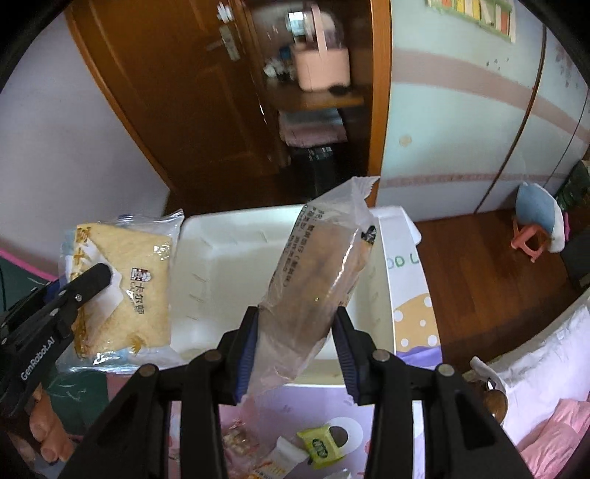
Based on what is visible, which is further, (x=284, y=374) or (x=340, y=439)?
(x=340, y=439)

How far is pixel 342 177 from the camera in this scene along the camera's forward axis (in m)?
1.092

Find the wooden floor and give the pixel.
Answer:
(490,276)

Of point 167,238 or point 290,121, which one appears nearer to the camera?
point 167,238

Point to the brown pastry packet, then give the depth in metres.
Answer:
(321, 273), 0.100 metres

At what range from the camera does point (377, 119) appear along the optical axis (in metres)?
0.562

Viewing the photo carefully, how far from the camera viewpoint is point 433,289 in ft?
3.140

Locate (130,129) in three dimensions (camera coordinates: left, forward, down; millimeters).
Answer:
(1024, 953, -767)

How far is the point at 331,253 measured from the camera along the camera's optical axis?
0.318ft

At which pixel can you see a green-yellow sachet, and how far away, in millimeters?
(319, 444), 231 millimeters

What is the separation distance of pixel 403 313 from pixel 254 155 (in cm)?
129.3

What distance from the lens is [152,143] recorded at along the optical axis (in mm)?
1108

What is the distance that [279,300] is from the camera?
0.353 ft

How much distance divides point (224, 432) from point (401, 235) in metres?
0.454

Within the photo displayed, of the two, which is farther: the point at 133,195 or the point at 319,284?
the point at 133,195

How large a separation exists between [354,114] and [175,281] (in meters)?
0.777

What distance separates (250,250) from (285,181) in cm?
108.4

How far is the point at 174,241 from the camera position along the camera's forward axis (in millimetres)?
196

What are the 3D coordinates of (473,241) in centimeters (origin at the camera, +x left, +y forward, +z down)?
(-104.2, 102.5, -7.5)

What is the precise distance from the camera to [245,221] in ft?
1.193
